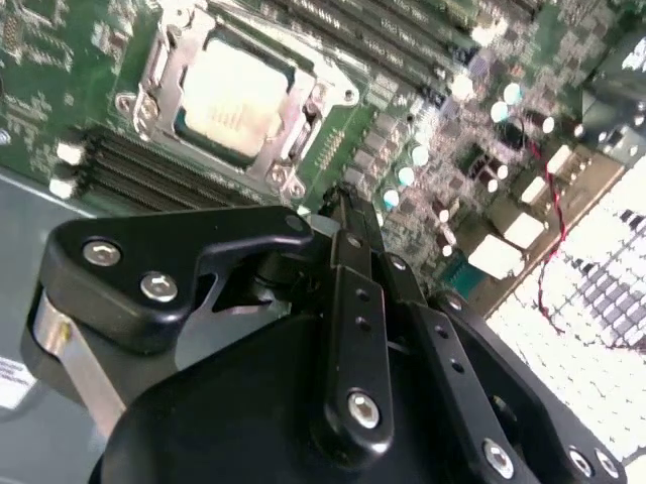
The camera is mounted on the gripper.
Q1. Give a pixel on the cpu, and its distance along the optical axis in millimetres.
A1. [229, 96], 186 millimetres

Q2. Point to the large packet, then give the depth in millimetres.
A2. not in the image

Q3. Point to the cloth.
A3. no cloth in view

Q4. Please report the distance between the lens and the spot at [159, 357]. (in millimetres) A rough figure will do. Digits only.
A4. 74

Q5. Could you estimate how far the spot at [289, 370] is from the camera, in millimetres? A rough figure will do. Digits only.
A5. 75

